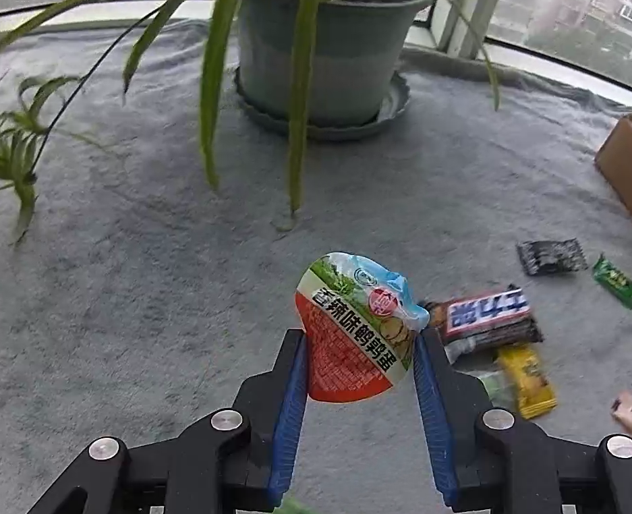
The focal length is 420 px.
### Ranking the spot at pixel <562, 164> and the spot at pixel <137, 330> by distance from the camera, which comes out farther?
The spot at pixel <562, 164>

### depth of the spot at pixel <177, 214>
Give it in mm.
254 millimetres

### How much distance separates the camera from the spot at pixel <508, 30>? Give it in mm.
408 millimetres

### I need to know which of the spot at pixel <81, 309> and the spot at pixel <553, 226> is farther from the camera.
The spot at pixel <553, 226>

### Is the spot at pixel <91, 358> more than 300 millimetres from where the picture was taken?
No

### How far do you reckon the spot at pixel <553, 226> is from the spot at pixel <137, 330>? Give it in mm.
296 millimetres

